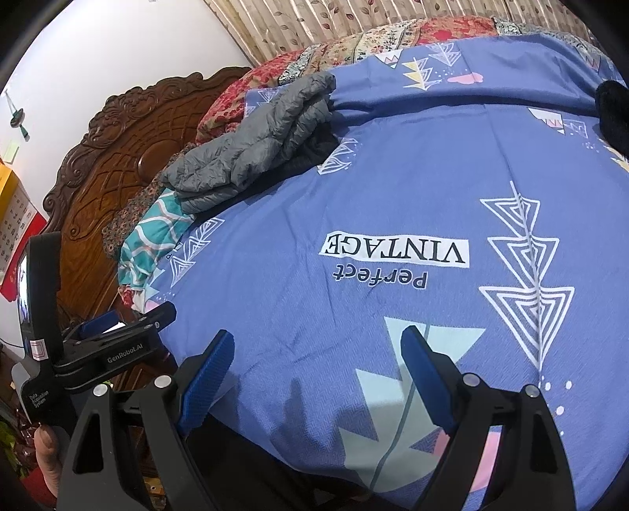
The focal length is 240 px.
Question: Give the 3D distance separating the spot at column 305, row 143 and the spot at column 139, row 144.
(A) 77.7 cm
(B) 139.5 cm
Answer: (A)

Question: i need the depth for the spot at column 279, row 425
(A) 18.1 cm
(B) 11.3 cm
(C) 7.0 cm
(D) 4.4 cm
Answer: (A)

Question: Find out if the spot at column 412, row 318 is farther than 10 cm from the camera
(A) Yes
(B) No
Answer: (A)

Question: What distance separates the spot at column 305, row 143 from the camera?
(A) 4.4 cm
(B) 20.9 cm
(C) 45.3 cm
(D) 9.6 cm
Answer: (C)

